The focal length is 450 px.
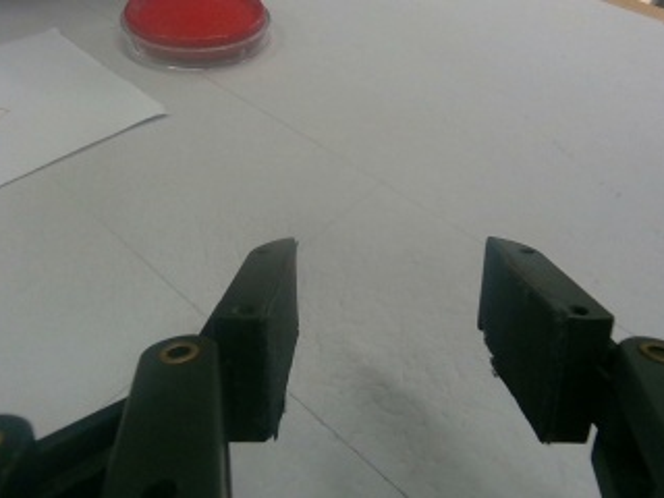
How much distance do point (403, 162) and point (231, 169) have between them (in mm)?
75

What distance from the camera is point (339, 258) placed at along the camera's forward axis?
0.16m

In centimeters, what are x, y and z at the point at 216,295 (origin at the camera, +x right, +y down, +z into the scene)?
(-3.8, 1.5, 15.0)

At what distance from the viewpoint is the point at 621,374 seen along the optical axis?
0.06 meters

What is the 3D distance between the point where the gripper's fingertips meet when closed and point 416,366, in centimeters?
4.2

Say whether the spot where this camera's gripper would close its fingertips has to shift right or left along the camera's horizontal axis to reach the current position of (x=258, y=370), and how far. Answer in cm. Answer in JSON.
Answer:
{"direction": "left", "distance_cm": 2.5}

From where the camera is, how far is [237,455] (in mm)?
120

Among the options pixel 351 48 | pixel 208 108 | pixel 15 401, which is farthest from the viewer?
pixel 351 48

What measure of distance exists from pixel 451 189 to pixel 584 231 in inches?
2.22

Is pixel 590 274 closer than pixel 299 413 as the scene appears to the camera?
No

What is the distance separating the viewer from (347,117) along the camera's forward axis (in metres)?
0.22

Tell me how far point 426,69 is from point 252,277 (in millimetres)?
213

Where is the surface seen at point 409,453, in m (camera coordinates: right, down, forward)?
(0.021, 0.056, 0.122)

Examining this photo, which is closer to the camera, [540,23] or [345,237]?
[345,237]

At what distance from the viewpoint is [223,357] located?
71 millimetres

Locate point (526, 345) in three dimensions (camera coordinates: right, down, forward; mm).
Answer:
(34, 17, 78)

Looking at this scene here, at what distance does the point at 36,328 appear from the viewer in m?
0.14

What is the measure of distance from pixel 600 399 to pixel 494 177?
5.69 inches

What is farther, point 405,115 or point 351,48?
point 351,48

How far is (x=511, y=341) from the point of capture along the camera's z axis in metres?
0.08

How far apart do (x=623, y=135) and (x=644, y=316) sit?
11.6 cm

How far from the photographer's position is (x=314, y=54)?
0.26 metres

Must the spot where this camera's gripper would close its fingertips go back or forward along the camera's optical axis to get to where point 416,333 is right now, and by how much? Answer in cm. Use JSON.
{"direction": "forward", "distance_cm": 3.4}

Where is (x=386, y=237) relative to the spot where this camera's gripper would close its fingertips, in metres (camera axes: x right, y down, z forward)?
(0.008, -0.011, 0.060)

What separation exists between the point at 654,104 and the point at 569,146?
0.262 ft

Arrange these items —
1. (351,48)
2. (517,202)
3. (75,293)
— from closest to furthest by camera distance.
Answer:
(75,293) < (517,202) < (351,48)

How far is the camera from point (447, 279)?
16.1cm
